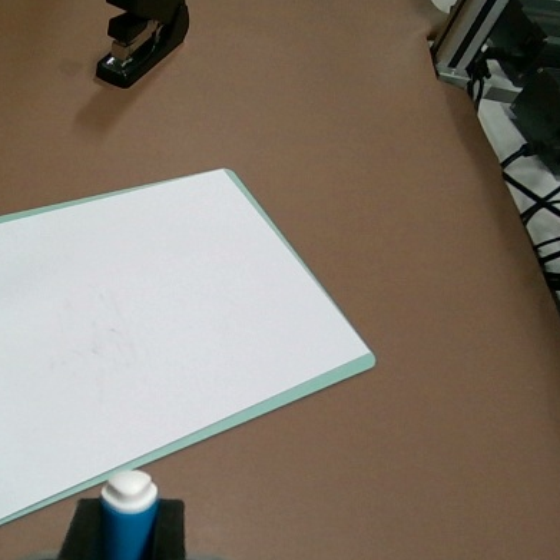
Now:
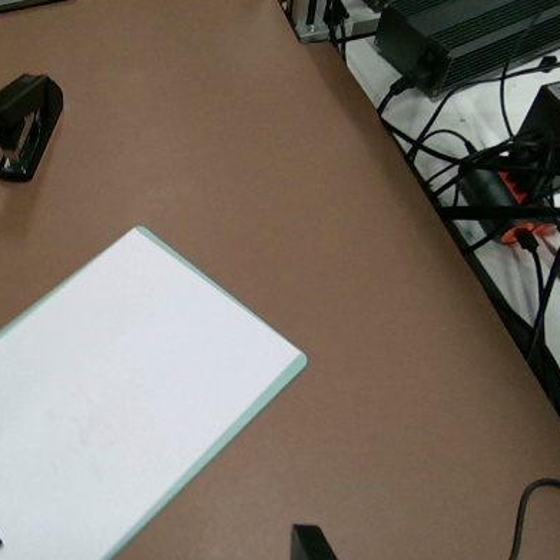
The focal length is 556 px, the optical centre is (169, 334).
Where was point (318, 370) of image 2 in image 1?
[385, 376]
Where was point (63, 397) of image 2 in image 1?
[89, 297]
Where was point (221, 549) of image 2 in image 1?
[220, 528]
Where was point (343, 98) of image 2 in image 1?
[468, 140]
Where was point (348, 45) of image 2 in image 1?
[483, 101]
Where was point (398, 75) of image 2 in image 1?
[528, 142]
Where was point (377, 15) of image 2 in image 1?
[517, 88]
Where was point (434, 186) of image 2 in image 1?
[543, 253]
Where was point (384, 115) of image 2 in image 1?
[507, 170]
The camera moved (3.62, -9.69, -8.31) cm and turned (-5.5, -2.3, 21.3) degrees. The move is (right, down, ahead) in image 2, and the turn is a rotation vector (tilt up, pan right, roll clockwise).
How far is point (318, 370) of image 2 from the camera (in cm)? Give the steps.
Same point in image 1: (385, 376)
Lens distortion: small
Without the rotation = (385, 376) rotated by (5.5, 2.3, -21.3) degrees = (402, 237)
Disparity in y = 237 − 370 = -133 px
Pixels from centre = 237 − 334 = -97 px
Depth = (focal length × move down − pixels from centre × move ahead) ÷ disparity = (556 × (-9.69) − (-97) × (-8.31)) ÷ (-133) = (-5387.64 − 806.07) ÷ (-133) = -6193.71 ÷ (-133) = 46.6 cm
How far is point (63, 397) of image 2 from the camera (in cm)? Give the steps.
Same point in image 1: (89, 297)
Lens distortion: small
Without the rotation = (89, 297) rotated by (5.5, 2.3, -21.3) degrees = (93, 272)
Disparity in y = 272 − 397 = -125 px
Pixels from centre = 272 − 334 = -62 px
Depth = (focal length × move down − pixels from centre × move ahead) ÷ disparity = (556 × (-9.69) − (-62) × (-8.31)) ÷ (-125) = (-5387.64 − 515.22) ÷ (-125) = -5902.86 ÷ (-125) = 47.2 cm
